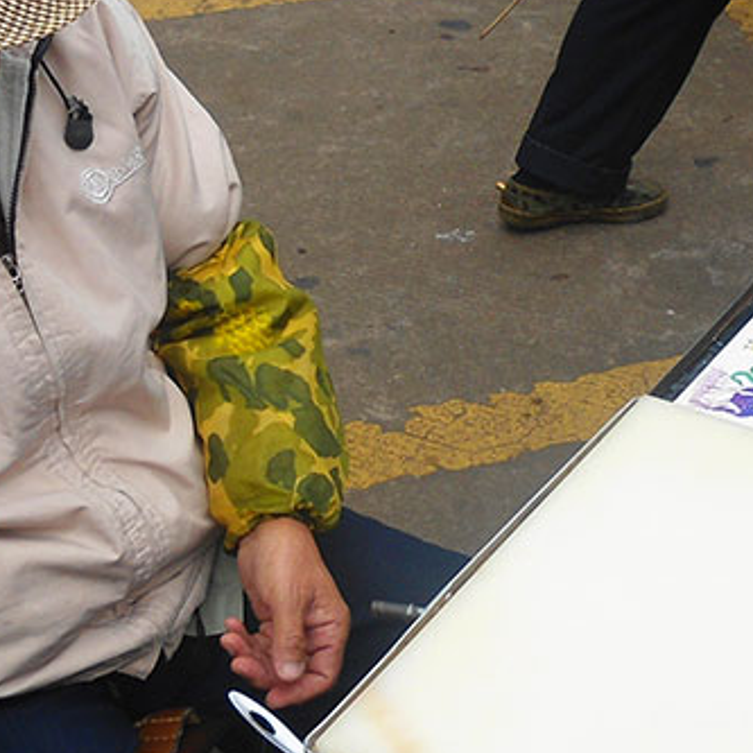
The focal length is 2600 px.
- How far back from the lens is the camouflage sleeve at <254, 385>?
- Approximately 1.85 m.
